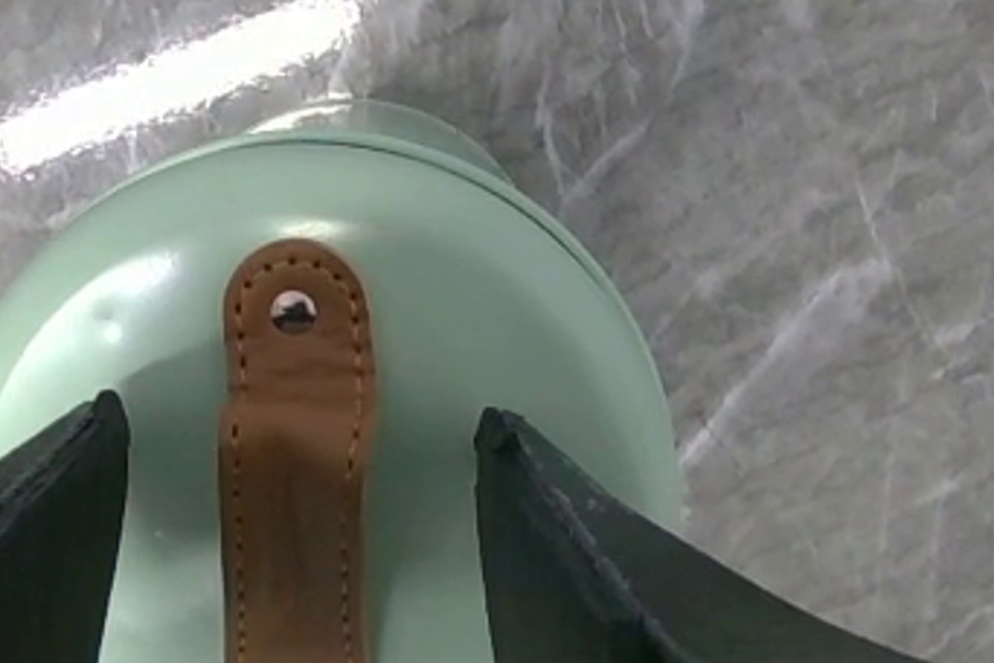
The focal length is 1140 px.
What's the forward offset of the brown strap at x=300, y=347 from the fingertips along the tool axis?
0.6 centimetres
